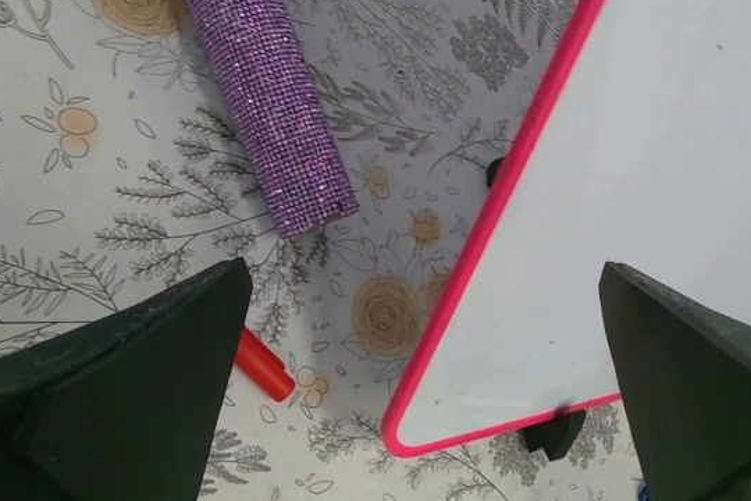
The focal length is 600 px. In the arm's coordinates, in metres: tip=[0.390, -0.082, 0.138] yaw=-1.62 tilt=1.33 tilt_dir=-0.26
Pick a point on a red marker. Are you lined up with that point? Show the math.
Red marker: at (256, 361)
Going straight down, the gripper lands at: (226, 338)
Error right in the image ≈ 0.009 m
Error up in the image ≈ -0.009 m
Image right, in the arm's axes = (cos(yaw), sin(yaw)) = (cos(-1.62), sin(-1.62)) = (-0.049, -0.999)
Image up, in the arm's axes = (-sin(yaw), cos(yaw)) = (0.999, -0.049)
Move = error right · image right + error up · image up = 0.009 · (-0.049, -0.999) + (-0.009) · (0.999, -0.049) = (-0.009, -0.009) m
Goal = tip + move = (0.390, -0.082) + (-0.009, -0.009) = (0.381, -0.091) m
Distance to move = √((-0.009)² + (-0.009)²) = 0.013 m
Lined up (within 0.02 m)? 0.013 < 0.02, so yes
